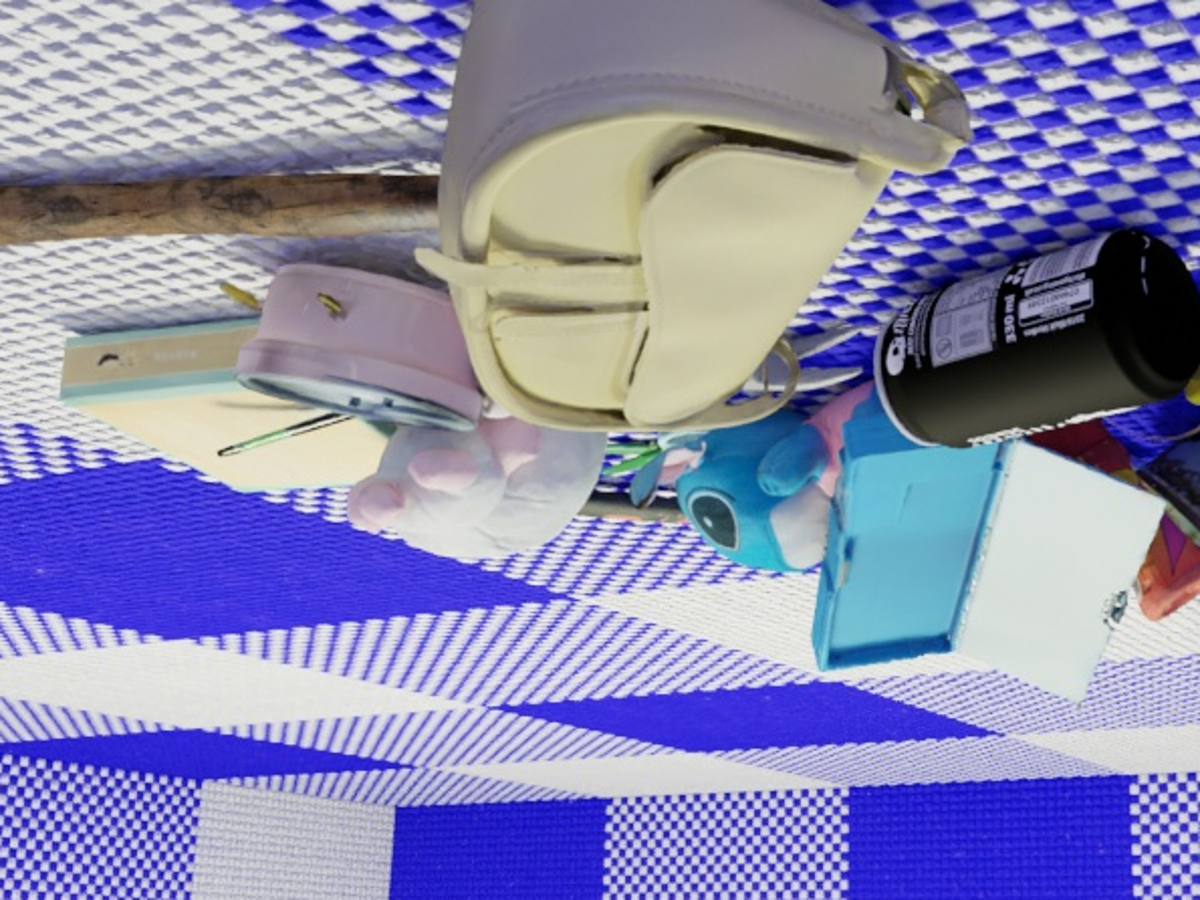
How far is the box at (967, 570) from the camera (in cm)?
104.7
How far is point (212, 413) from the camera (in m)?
1.038
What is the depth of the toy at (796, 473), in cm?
107.6
